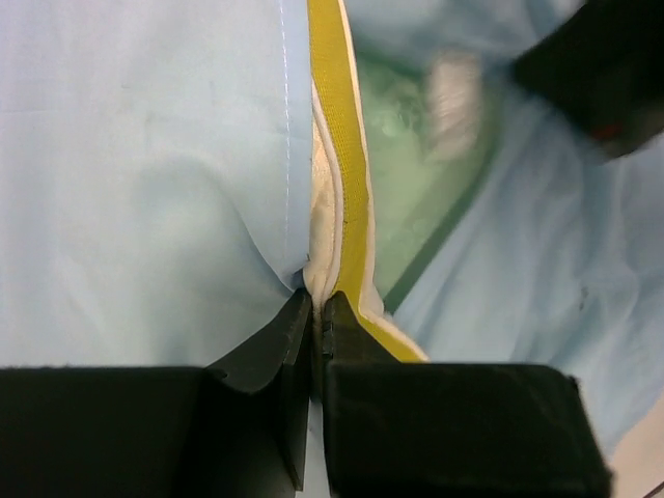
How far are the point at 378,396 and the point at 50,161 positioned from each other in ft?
0.86

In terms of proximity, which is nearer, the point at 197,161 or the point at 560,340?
the point at 197,161

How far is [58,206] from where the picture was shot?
231mm

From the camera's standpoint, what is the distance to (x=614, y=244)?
290mm

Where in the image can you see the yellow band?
[341, 156]

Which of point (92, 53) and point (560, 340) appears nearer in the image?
point (92, 53)

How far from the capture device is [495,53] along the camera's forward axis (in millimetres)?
241

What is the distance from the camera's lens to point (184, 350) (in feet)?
0.78

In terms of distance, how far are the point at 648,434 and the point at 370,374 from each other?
1.302 feet

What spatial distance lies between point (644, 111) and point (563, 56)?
5.2 cm

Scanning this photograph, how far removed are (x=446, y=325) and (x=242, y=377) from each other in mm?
227

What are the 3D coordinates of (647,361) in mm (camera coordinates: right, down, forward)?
(238, 81, 305)

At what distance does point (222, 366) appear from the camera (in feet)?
0.26

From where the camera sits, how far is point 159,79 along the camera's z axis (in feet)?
0.70

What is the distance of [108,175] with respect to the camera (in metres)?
0.23

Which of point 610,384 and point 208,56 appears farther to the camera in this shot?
point 610,384

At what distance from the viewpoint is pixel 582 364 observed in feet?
0.99

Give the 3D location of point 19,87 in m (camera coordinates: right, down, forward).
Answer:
(-0.170, -0.090, 0.216)
